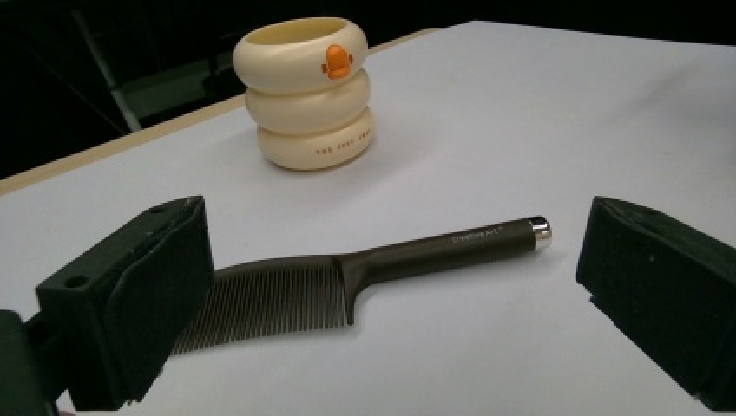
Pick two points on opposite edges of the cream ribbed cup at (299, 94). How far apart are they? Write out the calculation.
True span: about 9.8 cm
Edges: (245, 104), (370, 83)
Span in the image = sqrt((370 - 245)^2 + (104 - 83)^2) = 127 px
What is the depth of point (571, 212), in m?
0.239
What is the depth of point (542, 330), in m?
0.177
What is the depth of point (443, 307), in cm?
19.2
